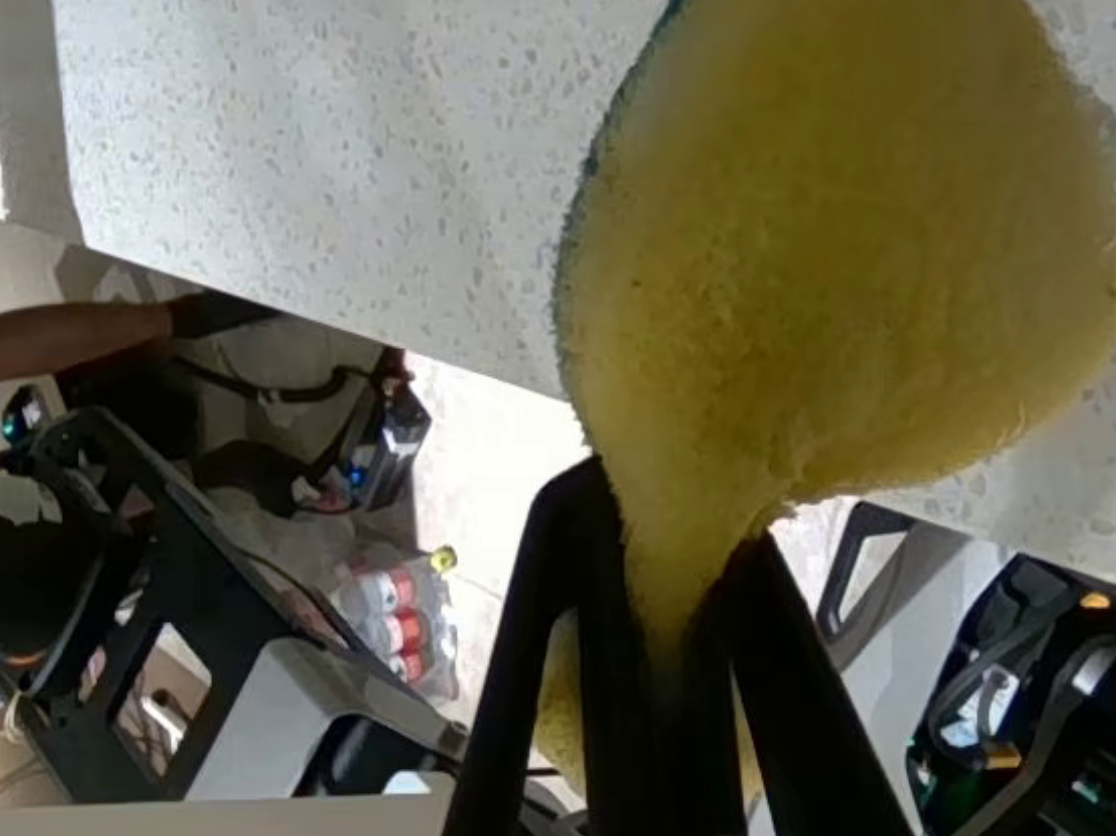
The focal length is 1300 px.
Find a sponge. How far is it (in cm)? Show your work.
Pixel: (834, 218)
Endpoints: (560, 364), (1050, 42)
Size in pixels = √((1050 − 560)² + (364 − 42)²) = 586 px
Real size ≈ 5.0 cm
Distance = focal length × real size / size in pixels = 1300 × 5.0 / 586 = 11.1 cm
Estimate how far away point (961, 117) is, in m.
0.11
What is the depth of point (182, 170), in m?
0.44
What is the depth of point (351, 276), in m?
0.38
